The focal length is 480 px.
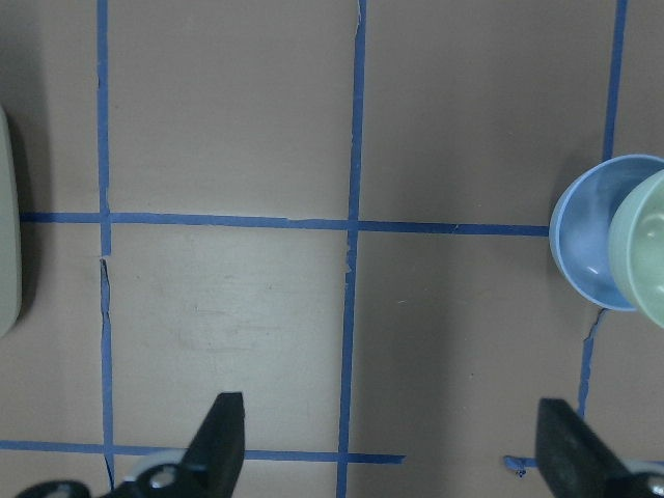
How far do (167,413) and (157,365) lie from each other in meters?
0.052

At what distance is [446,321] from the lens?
0.479m

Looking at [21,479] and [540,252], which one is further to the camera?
[21,479]

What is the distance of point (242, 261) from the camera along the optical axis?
18.65 inches

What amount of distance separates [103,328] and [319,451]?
253mm

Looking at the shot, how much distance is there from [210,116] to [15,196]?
0.197m

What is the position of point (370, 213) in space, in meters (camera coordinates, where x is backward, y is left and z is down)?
(-0.467, -0.035, -0.037)

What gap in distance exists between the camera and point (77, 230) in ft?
1.548

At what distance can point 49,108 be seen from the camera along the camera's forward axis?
458 mm

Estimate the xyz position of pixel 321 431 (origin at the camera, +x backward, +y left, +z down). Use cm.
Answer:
(-49.3, 1.4, 18.5)

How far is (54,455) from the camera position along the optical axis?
1.644 ft

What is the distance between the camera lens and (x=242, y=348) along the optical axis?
0.484 meters

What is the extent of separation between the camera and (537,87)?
45.2cm

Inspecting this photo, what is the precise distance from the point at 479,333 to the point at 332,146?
235 millimetres

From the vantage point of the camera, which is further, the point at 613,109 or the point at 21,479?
the point at 21,479

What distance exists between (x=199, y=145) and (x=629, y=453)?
21.04 inches

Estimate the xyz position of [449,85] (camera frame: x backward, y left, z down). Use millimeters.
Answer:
(-452, -108, -155)

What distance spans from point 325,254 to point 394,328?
3.99 inches

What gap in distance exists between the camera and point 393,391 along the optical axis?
488 millimetres

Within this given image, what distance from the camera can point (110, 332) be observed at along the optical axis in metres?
0.484
